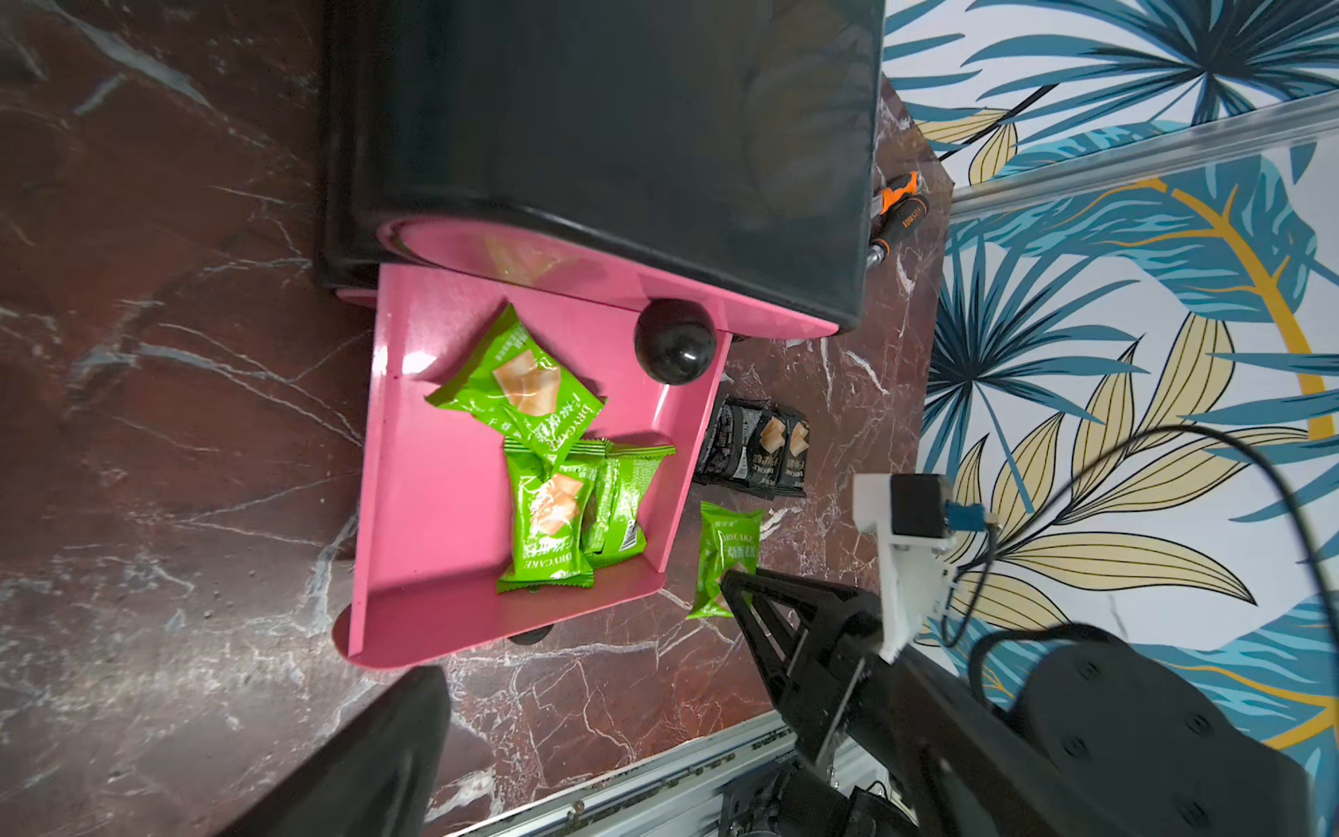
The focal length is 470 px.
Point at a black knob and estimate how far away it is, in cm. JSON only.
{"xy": [674, 349], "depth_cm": 16.6}
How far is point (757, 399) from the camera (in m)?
0.45
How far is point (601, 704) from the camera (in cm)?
35.3
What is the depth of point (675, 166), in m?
0.13
